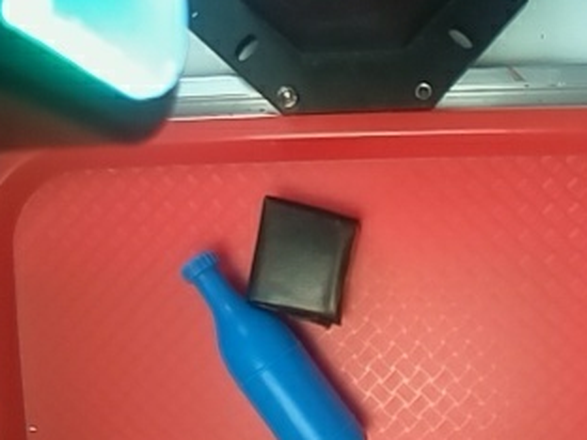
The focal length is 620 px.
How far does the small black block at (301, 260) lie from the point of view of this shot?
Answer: 26.8 cm
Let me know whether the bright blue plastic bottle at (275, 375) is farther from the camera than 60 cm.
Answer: no
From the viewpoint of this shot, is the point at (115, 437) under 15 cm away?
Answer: no
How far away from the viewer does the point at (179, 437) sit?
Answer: 30.1 cm
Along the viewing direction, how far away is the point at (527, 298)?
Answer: 26.8 cm
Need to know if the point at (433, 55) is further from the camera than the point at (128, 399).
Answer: no
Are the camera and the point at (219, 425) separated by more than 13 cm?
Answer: yes
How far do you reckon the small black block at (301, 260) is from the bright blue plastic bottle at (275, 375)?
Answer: 5.0 cm
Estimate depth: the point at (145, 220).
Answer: 30.4 cm
